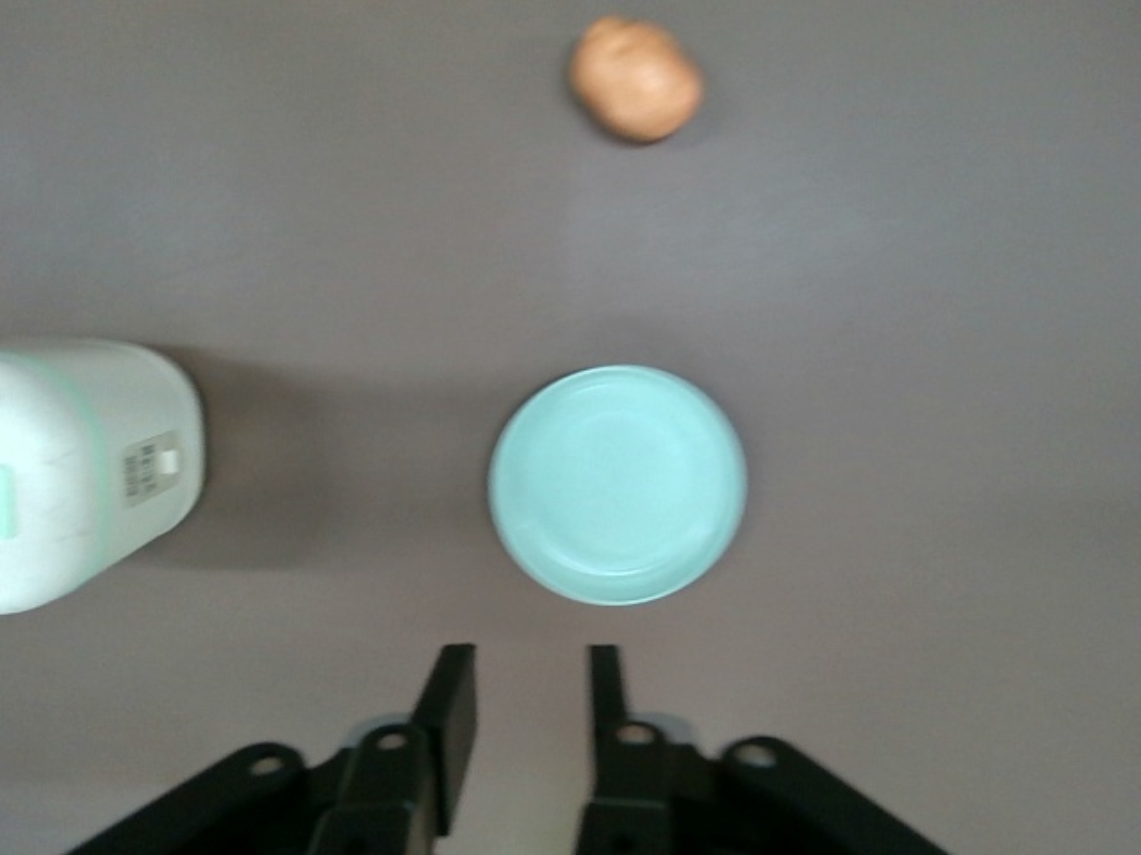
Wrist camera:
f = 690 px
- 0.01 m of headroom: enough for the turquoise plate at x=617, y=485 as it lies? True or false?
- false
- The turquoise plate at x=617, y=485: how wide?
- 0.207 m
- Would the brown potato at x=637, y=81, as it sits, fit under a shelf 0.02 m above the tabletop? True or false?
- false
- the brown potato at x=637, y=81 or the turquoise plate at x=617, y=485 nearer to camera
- the brown potato
